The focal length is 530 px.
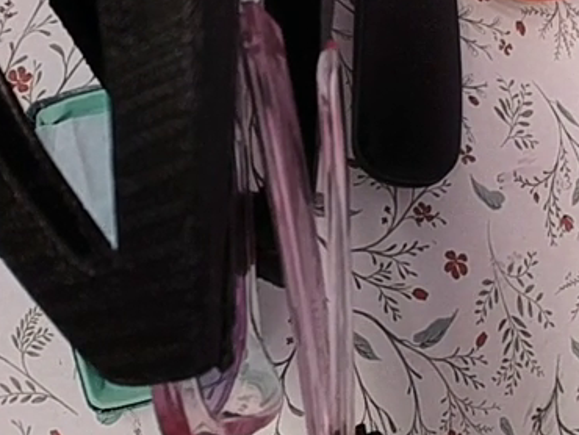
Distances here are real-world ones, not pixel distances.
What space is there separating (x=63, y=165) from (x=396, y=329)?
7.86 inches

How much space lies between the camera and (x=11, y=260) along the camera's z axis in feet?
0.199

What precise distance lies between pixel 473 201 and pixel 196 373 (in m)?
0.278

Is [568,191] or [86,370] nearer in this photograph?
[86,370]

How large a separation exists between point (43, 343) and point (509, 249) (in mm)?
271

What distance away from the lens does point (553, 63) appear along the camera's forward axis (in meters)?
0.347

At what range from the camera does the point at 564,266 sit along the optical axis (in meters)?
0.318

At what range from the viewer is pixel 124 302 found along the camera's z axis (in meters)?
0.060

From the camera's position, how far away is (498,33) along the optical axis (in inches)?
13.39

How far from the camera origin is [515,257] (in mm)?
311

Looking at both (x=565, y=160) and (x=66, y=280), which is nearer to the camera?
(x=66, y=280)

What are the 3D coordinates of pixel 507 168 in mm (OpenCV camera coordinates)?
(139, -30, 321)

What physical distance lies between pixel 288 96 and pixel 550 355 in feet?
0.951

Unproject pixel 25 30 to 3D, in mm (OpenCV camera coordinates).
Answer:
(-154, -107, 271)

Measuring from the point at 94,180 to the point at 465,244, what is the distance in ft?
0.694

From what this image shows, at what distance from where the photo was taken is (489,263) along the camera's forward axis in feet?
1.004

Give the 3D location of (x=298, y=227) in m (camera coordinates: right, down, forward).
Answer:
(0.001, 0.002, 0.090)

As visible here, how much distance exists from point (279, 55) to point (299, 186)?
2.4 centimetres

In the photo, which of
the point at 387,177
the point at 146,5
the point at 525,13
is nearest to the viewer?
the point at 146,5

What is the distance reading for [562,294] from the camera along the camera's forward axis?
314 millimetres

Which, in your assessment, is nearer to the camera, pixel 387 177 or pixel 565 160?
pixel 387 177

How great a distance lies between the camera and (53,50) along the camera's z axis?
27.3 centimetres

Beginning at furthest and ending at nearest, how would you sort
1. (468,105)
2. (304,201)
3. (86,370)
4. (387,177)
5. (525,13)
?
(525,13) > (468,105) > (387,177) > (86,370) > (304,201)
